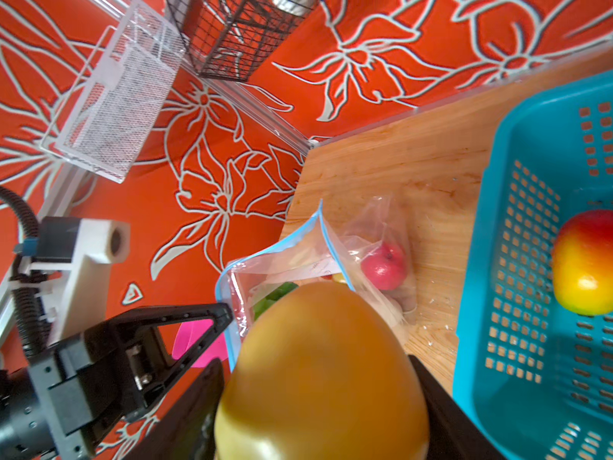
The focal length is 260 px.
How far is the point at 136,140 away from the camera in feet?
1.567

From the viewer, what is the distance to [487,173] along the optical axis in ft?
0.722

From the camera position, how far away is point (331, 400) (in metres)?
0.064

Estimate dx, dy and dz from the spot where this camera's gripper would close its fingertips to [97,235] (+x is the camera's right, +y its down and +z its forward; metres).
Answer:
(-0.162, -0.044, 0.108)

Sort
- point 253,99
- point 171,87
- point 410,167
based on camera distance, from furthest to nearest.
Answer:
point 253,99, point 171,87, point 410,167

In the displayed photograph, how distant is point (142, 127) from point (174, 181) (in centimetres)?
13.1

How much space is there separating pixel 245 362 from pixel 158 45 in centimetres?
63.2

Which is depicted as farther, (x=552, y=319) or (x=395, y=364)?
(x=552, y=319)

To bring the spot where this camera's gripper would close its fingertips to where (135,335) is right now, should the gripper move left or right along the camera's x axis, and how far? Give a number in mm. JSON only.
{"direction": "left", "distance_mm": 127}

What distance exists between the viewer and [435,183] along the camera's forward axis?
379mm

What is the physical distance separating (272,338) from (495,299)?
0.672ft

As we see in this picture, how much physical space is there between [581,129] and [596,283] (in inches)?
4.66

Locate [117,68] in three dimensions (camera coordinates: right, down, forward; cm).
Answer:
(-28.2, -22.7, 38.8)

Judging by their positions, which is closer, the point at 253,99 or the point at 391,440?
the point at 391,440

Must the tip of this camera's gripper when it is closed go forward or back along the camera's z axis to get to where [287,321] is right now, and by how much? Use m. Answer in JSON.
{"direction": "back", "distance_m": 0.019}

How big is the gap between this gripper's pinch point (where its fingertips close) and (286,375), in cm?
3.2

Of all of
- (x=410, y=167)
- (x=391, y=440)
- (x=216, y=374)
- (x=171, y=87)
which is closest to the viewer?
(x=391, y=440)

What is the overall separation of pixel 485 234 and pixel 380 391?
0.633ft

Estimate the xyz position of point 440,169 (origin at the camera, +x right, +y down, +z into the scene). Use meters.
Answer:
(0.202, -0.086, 0.380)

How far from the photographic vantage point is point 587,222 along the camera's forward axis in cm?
20.2

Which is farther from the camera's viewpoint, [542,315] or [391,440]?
[542,315]

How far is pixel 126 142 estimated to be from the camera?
47.3 cm

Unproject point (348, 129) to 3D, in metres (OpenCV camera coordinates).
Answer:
(0.104, -0.234, 0.632)

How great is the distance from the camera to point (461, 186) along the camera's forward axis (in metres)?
0.346

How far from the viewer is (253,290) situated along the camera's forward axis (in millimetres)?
215

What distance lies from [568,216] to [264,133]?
25.15 inches

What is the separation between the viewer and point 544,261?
0.228 m
